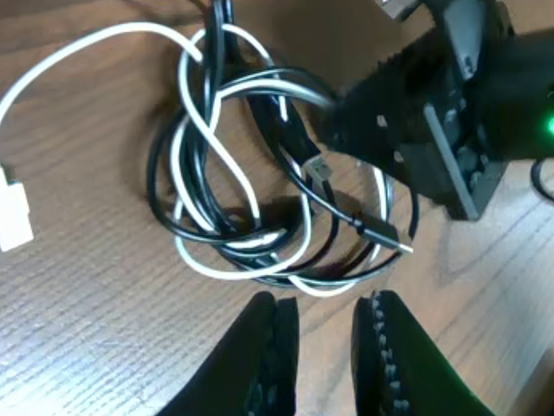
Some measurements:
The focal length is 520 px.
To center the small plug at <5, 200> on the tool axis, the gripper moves 12.5 centimeters left and 3.9 centimeters down.
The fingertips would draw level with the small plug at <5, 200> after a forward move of 9.9 centimeters.
